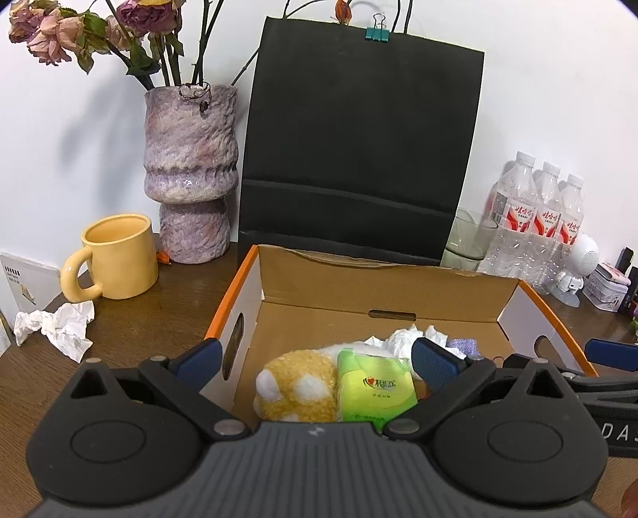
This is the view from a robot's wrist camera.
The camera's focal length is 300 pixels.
1. Which is closer to the camera if you compare the green tissue pack at pixel x=375, y=389 and the desk at pixel x=132, y=318?
The green tissue pack.
2. I'm wondering how far the point at x=172, y=52 is from the yellow plush toy at pixel x=295, y=392. Answer in cm.
Approx. 36.9 cm.
3. If I'm looking through this camera, how far away is the yellow plush toy at pixel x=295, y=392, in cm?
Approx. 17.4 cm.
